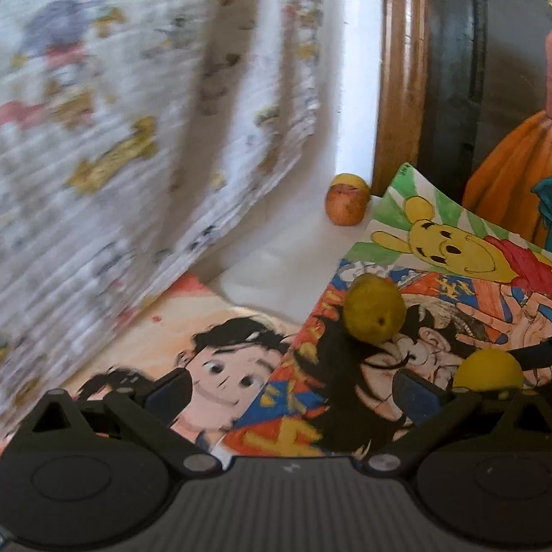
What's the minimum gripper opening that fits around the greenish fruit located at (375,308)? Measure in millimeters. Format: JSON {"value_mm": 53}
Determine whether the red fruit located at (347,206) is narrower than 200 mm. Format: JSON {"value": true}
If I drew a straight line from the wooden post located at (396,94) to the orange dress located at (544,149), how long would it be? Measure in millimeters. Format: JSON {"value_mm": 391}
the cartoon-print cloth located at (120,149) vs the wooden post located at (396,94), which is further away
Format: JSON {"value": "wooden post"}
